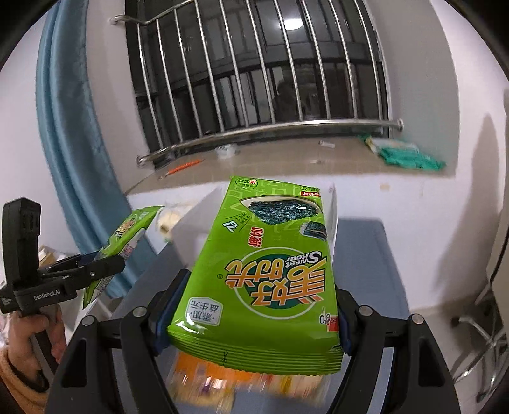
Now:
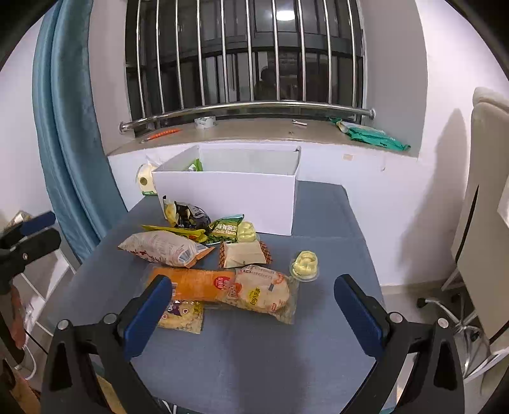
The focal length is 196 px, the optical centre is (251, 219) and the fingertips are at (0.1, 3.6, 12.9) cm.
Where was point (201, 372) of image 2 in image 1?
out of view
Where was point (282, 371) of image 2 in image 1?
out of view
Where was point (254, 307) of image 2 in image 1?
[286, 391]
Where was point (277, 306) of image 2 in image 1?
[310, 389]
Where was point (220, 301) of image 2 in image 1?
[252, 385]
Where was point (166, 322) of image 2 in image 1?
[197, 402]
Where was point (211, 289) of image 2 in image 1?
[242, 374]
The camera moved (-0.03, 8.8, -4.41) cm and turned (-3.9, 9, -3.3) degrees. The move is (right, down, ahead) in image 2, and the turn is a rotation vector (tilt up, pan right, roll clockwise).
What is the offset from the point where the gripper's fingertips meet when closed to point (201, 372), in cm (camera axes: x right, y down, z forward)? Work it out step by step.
In image 1: out of view, so can't triangulate
Depth by eye ≈ 17.1 cm
Right of the camera ≈ -5.8 cm
Down from the camera ≈ 17.8 cm
From the fingertips = (right, down, depth) - fingertips = (-5.8, 17.8, 17.1) - (0.1, 3.6, 12.9) = (-5.9, 14.2, 4.2) cm
Is that point where the fingertips would close? no
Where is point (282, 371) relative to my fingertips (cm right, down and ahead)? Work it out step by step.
In image 1: out of view, so can't triangulate
Depth by eye ≈ 17.2 cm
Right of the camera ≈ 3.5 cm
Down from the camera ≈ 17.3 cm
From the fingertips = (right, down, depth) - fingertips = (3.5, 17.3, 17.2) - (0.1, 3.6, 12.9) = (3.4, 13.7, 4.3) cm
Is that point where the fingertips would close? no
